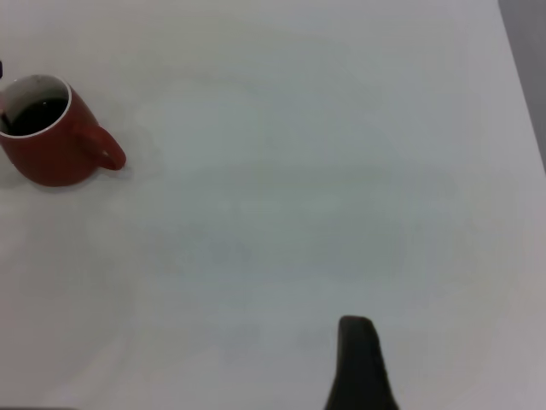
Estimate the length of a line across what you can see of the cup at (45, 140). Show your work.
Real span ≈ 9.7 cm
Opposite edges: (15, 166), (87, 107)
Span in the image = sqrt((87 - 15)^2 + (166 - 107)^2) = 93 px
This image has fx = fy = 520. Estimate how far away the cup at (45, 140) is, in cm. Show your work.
Depth = focal length * real span / span in the image = 520 * 9.7 / 93 = 54.2 cm
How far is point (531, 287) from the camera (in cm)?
50.1
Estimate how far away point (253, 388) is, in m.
0.460
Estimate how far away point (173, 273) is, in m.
0.515
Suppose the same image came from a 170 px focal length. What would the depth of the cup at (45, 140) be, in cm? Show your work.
Depth = focal length * real span / span in the image = 170 * 9.7 / 93 = 17.7 cm
